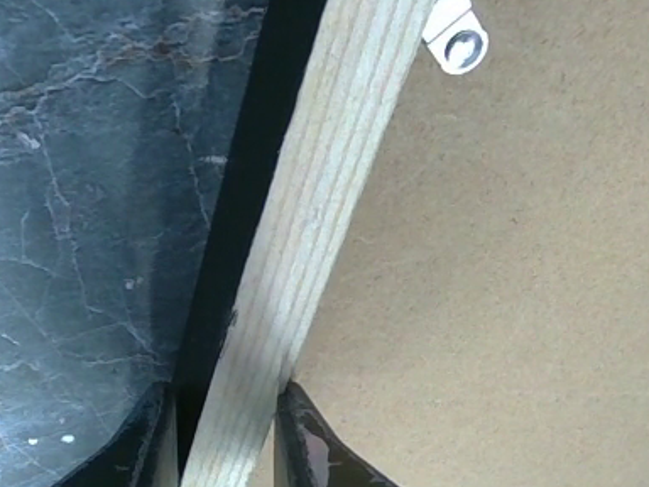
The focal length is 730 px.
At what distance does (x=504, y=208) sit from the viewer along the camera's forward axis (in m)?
0.14

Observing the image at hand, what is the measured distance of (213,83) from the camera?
11.4 cm

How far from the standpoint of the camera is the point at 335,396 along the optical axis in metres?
0.16

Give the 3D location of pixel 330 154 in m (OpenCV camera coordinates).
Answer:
(0.000, -0.013, 0.111)

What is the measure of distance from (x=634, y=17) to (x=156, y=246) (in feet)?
0.28

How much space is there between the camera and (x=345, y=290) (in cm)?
14.2

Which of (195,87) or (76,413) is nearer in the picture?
(195,87)

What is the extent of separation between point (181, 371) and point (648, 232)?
0.10 m

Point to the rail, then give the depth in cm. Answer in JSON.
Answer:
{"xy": [222, 406], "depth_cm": 13.1}

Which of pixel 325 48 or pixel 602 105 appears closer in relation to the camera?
pixel 325 48

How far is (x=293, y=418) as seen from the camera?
0.379ft

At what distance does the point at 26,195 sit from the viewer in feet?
0.38

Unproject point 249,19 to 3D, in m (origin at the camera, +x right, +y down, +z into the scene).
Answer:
(-0.012, -0.033, 0.110)

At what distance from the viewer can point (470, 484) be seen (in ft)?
0.64

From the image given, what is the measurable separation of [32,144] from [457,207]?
74 mm

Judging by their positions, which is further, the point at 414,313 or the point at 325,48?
the point at 414,313

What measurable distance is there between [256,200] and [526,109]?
1.92 inches

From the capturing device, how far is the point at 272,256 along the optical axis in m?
0.12
